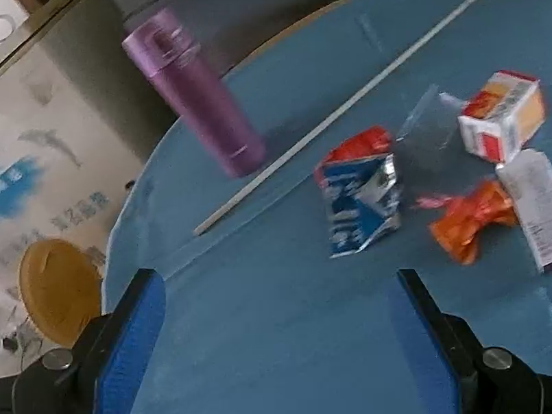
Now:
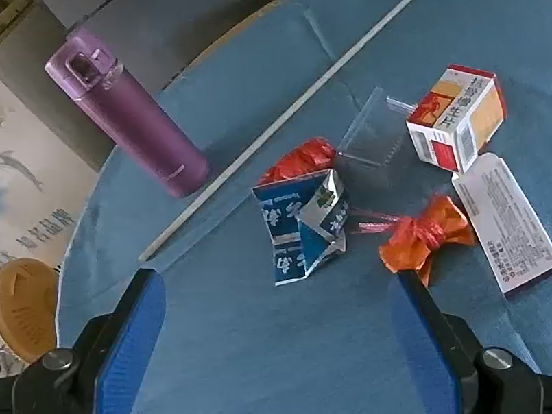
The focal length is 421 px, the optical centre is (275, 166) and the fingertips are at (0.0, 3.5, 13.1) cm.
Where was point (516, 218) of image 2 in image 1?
out of view
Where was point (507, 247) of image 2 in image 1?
[545, 227]
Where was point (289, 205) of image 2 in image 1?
[348, 184]
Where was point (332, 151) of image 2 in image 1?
[391, 137]
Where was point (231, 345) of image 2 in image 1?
[285, 310]
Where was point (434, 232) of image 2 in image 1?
[482, 211]
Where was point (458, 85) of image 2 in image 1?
[505, 86]
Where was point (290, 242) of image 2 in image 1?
[347, 219]
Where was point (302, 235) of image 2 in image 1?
[359, 212]
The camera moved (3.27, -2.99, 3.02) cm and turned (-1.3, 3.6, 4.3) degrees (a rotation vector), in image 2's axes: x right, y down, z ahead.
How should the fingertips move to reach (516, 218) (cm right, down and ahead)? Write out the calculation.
In image 1: out of view, so can't triangulate
Estimated depth: about 25.7 cm
Right of the camera: about 16.8 cm
Down from the camera: about 3.6 cm
From the fingertips = (right, down, depth) - fingertips = (16.8, 3.6, 25.7) - (0.0, 3.5, 13.1) = (16.8, 0.1, 12.6) cm
If I closed now, would that point be between the fingertips? no
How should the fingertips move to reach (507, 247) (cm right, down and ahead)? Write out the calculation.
In image 1: (545, 227)
Lens distortion: too large to triangulate
Estimated depth: about 24.9 cm
Right of the camera: about 15.6 cm
Down from the camera: about 5.5 cm
From the fingertips = (right, down, depth) - fingertips = (15.6, 5.5, 24.9) - (0.0, 3.5, 13.1) = (15.6, 2.0, 11.8) cm
If I closed now, would that point be between the fingertips? no
